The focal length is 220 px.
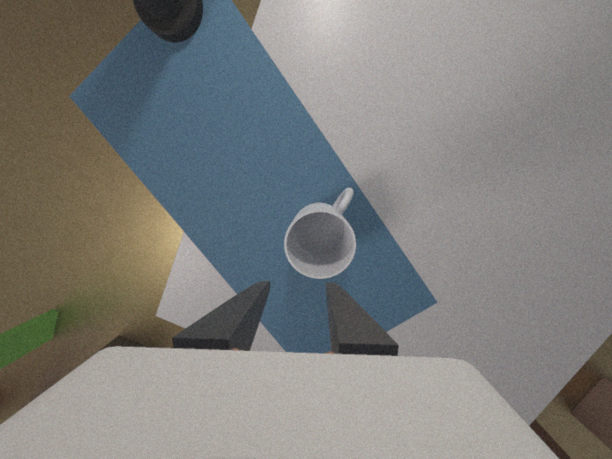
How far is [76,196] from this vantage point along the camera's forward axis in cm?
109.9

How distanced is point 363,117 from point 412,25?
13.3 centimetres

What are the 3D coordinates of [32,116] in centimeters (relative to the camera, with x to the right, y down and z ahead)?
(-129.2, -53.6, 102.7)

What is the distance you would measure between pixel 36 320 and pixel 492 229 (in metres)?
1.96

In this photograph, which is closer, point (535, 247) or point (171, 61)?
point (171, 61)

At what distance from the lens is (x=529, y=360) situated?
0.40 meters

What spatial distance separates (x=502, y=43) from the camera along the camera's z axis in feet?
0.99

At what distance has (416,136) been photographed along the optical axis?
331 millimetres

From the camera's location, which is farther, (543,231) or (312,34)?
(543,231)

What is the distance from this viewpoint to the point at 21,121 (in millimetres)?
1035

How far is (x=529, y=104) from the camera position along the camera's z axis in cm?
31.5

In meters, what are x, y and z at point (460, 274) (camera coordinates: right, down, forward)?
(0.264, 0.076, 0.372)

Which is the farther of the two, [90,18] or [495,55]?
[90,18]

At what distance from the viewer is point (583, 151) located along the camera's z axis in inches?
12.76

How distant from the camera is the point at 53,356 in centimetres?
131.4

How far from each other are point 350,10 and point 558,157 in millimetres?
374

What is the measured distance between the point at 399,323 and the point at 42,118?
1702mm
